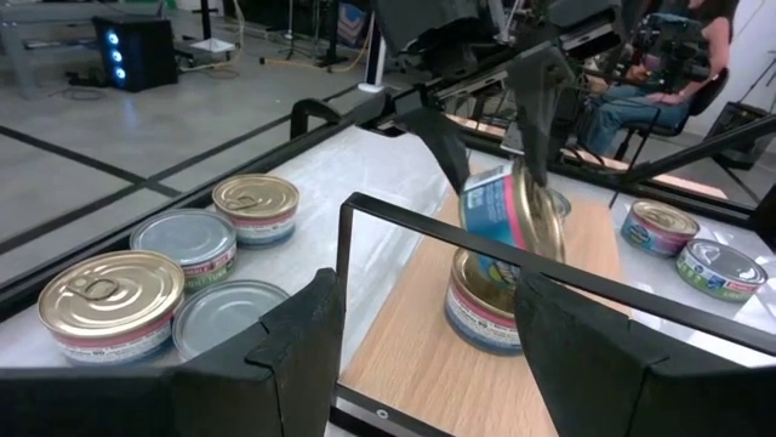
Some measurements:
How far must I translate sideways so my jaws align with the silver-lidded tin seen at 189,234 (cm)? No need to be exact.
left 20 cm

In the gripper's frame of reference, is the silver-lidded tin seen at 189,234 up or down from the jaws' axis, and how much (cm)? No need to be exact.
down 8 cm

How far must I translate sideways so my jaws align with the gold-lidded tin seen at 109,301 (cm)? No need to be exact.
left 21 cm

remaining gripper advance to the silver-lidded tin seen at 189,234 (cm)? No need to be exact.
~25 cm

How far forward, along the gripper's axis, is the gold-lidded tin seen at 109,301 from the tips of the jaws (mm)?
~145 mm

